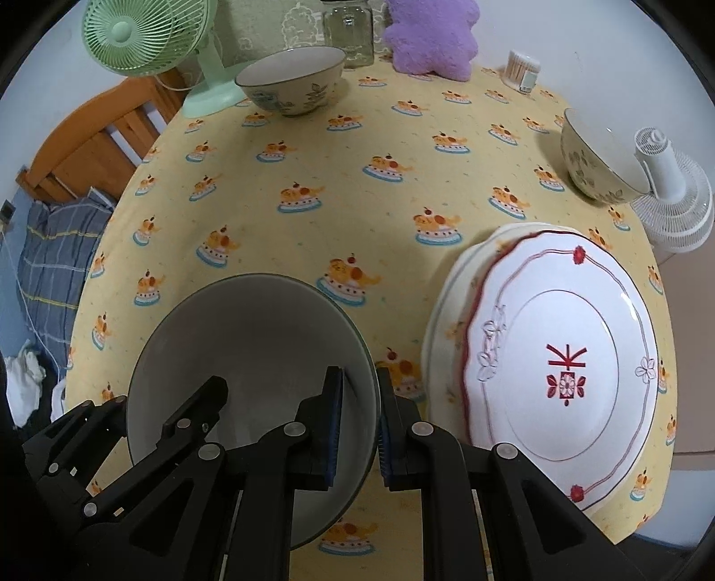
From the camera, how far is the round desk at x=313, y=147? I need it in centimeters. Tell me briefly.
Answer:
23.8cm or so.
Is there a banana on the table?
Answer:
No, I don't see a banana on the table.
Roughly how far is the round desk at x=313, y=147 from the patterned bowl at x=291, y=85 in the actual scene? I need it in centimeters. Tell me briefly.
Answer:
About 7.0cm apart.
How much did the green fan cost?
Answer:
I can't tell from the photo.
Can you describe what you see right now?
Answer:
I see my black gripper over a table with a yellow patterned cloth, holding a large grey round object, a stack of plates with red decoration, two patterned bowls, a glass jar and a purple plush toy, with a green fan and a white fan near the edges.
